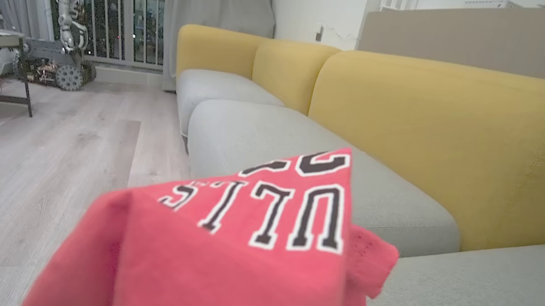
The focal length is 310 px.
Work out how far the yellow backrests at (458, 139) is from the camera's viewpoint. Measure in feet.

2.6 feet

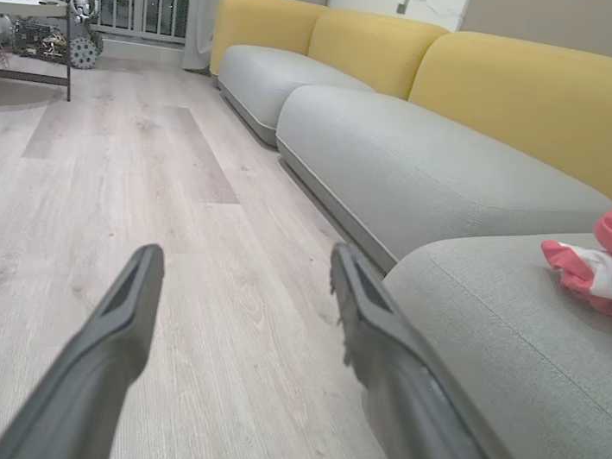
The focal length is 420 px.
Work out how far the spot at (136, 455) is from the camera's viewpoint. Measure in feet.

2.0 feet

